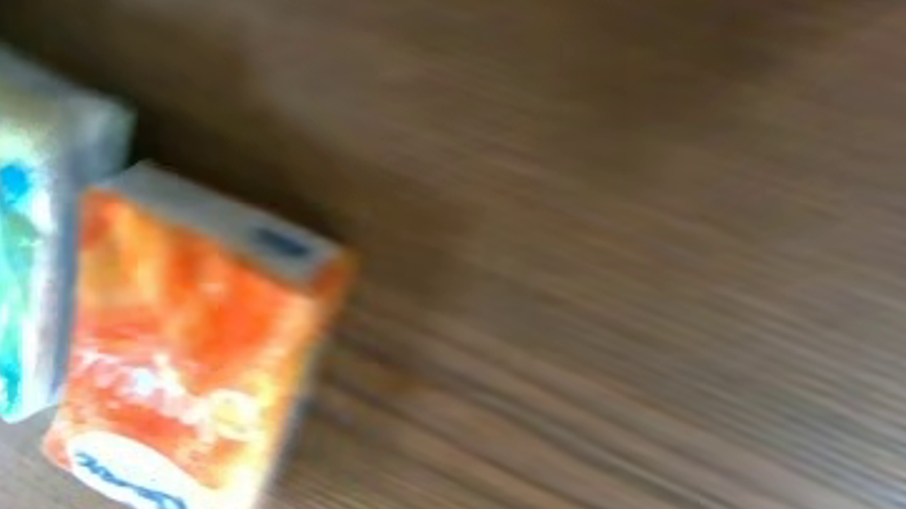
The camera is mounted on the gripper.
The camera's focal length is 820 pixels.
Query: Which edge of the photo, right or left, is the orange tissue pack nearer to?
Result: left
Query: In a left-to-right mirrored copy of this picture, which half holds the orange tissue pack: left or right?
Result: right
